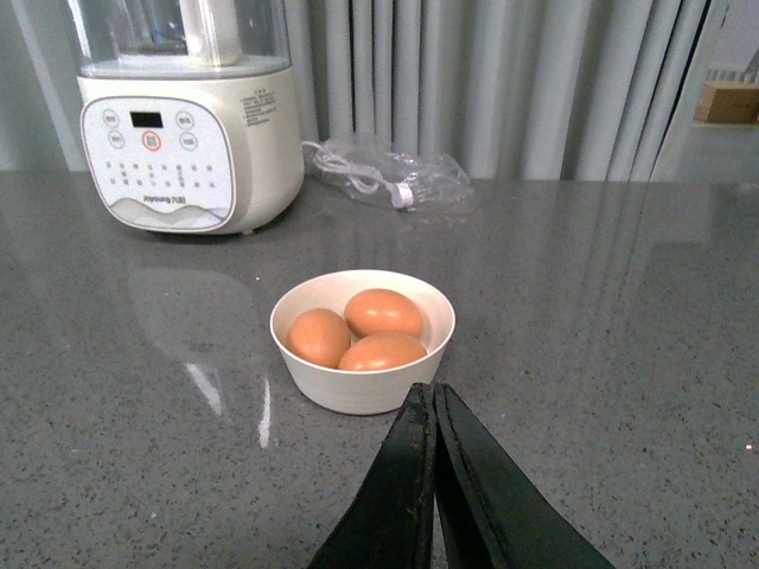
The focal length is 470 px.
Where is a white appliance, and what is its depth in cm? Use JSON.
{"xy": [191, 135], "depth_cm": 43.4}
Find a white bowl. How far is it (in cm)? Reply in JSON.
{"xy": [344, 391], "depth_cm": 27.0}
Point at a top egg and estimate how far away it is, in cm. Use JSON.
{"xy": [375, 311], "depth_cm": 32.5}
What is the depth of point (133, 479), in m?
0.249
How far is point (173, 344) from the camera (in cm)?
35.5
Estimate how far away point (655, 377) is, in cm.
32.0
